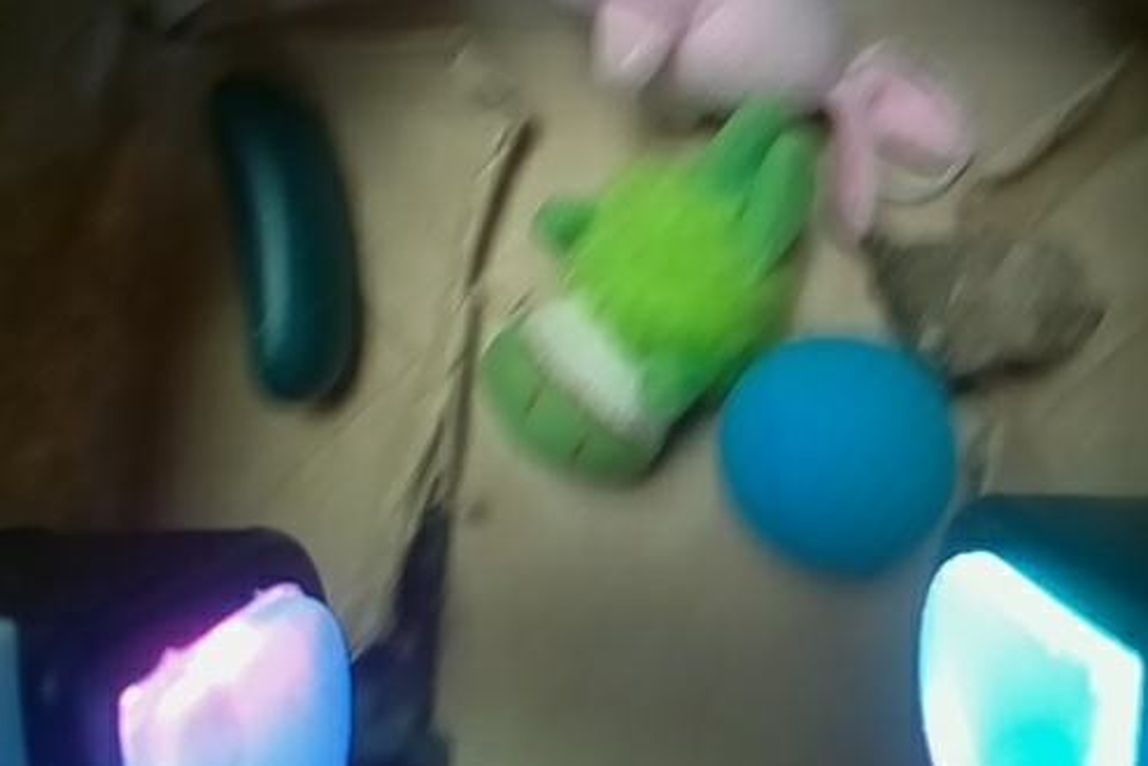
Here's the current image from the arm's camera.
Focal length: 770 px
Please say whether the frog near (653, 289) appears left or right of the blue ball near (837, 450) in the photo.
Left.
Toward the pickle near (285, 240) in the image: is the blue ball near (837, 450) moved up or down?
Up.
Starting at the blue ball near (837, 450) in the picture, would you move down or up to reach the frog near (653, 289)?
Up.
Which way along the image's horizontal axis does the pickle near (285, 240) need to go to meet the blue ball near (837, 450)? Reply with left or right.
Right.
Is the width of the blue ball near (837, 450) smaller than 0.017 meters? Return a boolean.
False
Would a finger opening of 0.011 meters be wide enough for the pickle near (285, 240)? Return a boolean.
False
